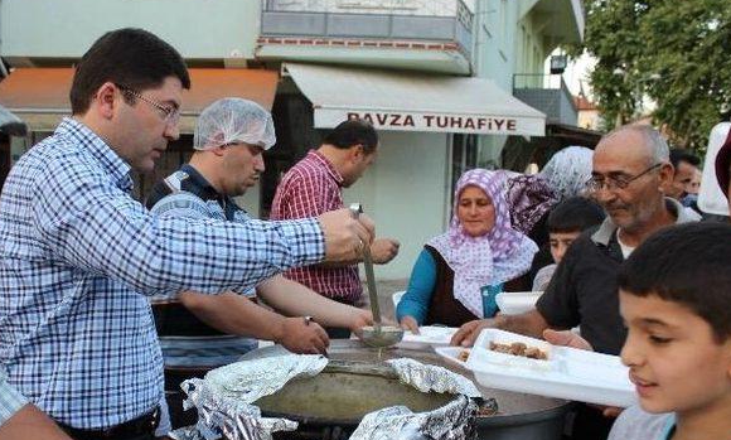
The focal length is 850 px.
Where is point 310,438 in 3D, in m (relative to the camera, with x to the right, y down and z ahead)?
(-0.11, 0.43, 1.67)

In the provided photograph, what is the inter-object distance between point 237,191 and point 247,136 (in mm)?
199

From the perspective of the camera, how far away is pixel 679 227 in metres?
1.58

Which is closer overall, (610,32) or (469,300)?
(469,300)

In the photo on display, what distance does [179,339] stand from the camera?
2702 millimetres

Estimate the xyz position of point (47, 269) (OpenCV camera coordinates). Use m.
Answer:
(-0.67, 0.10, 1.81)

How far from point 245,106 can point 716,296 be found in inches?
79.5

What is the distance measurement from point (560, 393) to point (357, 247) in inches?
23.1

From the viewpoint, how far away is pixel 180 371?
2.67 metres

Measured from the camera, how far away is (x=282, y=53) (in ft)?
40.2

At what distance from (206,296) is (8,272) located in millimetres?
729

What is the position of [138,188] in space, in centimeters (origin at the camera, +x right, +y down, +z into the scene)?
(-336, -46, 1262)

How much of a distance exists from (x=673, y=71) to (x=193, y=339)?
19.4m

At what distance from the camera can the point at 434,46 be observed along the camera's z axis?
12.1 m

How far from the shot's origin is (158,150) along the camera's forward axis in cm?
207

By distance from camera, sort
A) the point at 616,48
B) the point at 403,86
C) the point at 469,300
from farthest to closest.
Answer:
the point at 616,48
the point at 403,86
the point at 469,300

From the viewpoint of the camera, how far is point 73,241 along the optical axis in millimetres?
1660

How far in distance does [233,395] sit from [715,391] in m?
0.99

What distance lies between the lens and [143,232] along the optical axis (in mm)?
1616

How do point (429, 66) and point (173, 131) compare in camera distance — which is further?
point (429, 66)

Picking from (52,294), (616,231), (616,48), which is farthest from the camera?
(616,48)

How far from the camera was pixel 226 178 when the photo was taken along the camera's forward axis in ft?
9.77

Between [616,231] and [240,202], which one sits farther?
[240,202]
